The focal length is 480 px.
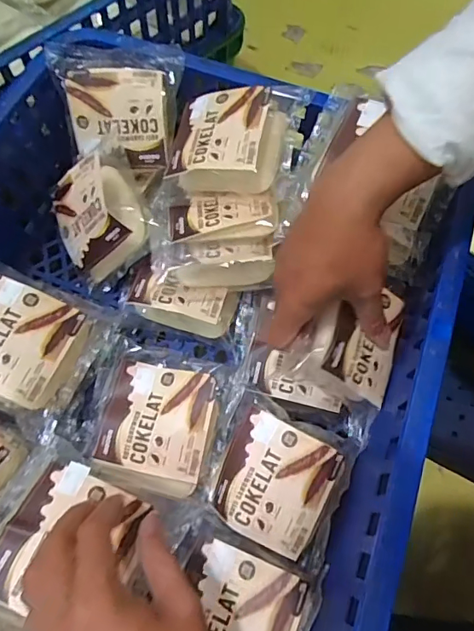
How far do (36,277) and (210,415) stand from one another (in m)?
0.245

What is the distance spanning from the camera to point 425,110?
0.893ft

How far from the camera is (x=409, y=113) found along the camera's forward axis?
0.905 ft

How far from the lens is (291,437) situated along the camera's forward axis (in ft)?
1.272

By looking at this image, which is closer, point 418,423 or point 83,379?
point 418,423

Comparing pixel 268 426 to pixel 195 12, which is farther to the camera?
pixel 195 12

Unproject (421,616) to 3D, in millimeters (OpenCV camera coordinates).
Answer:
(192, 312, 505)

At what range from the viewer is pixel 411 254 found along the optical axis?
1.286 ft

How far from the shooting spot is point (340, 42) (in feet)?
2.911

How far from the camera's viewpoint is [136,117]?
447 mm

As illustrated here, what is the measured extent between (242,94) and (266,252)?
0.471 feet

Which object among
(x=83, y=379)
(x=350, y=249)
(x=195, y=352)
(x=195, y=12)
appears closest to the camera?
(x=350, y=249)

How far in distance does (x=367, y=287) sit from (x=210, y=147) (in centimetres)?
18.7

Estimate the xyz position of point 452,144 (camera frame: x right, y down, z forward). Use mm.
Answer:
(123, -98, 270)

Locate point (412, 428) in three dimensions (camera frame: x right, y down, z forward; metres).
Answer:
(0.117, 0.076, 0.322)

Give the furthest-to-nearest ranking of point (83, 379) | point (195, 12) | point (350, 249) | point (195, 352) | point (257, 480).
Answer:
point (195, 12) > point (195, 352) > point (83, 379) > point (257, 480) > point (350, 249)

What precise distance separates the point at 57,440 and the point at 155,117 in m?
0.298

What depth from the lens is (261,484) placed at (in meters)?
0.381

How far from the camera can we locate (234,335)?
456 mm

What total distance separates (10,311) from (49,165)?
0.567 feet

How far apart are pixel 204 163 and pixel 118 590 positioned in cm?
31.2

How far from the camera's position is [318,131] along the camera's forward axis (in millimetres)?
413

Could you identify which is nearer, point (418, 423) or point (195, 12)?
point (418, 423)
